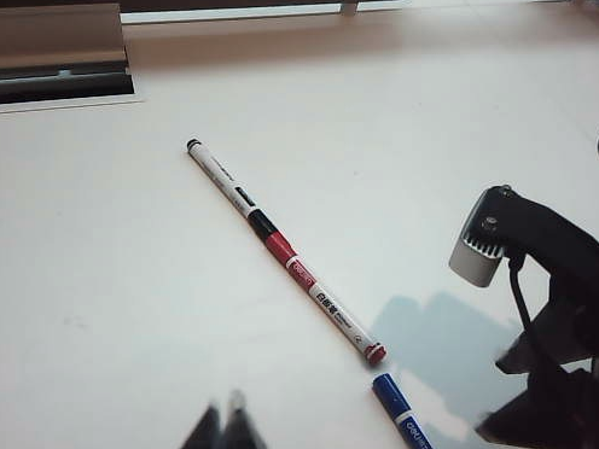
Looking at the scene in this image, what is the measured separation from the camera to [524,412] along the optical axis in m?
0.306

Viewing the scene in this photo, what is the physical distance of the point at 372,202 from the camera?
561 millimetres

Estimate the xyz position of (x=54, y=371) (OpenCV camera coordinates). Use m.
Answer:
(-0.183, 0.110, 0.407)

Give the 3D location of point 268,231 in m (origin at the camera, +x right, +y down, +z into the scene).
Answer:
(-0.028, 0.006, 0.504)

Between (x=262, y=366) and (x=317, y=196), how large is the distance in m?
0.193

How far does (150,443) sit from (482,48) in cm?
66.6

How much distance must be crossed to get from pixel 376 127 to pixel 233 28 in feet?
0.828

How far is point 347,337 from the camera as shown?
459mm

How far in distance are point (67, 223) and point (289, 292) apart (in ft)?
0.695

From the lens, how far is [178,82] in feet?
2.107

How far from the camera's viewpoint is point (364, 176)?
22.96 inches

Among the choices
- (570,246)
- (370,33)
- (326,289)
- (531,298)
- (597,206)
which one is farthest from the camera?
(370,33)

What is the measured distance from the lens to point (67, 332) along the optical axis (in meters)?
0.427

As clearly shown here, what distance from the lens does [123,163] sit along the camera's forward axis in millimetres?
549

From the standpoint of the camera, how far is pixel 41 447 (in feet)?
1.224

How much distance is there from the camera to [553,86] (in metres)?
0.739

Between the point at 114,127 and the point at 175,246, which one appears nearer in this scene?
the point at 175,246

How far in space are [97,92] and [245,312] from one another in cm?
32.7

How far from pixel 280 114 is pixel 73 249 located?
0.915 feet

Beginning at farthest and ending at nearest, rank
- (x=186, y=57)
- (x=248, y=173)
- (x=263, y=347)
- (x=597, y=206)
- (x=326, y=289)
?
(x=186, y=57) > (x=597, y=206) > (x=248, y=173) > (x=326, y=289) > (x=263, y=347)

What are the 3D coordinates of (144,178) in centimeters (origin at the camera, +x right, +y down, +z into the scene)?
(-15.5, -4.6, 54.0)

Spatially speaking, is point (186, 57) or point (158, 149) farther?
point (186, 57)

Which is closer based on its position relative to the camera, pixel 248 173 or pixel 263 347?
pixel 263 347
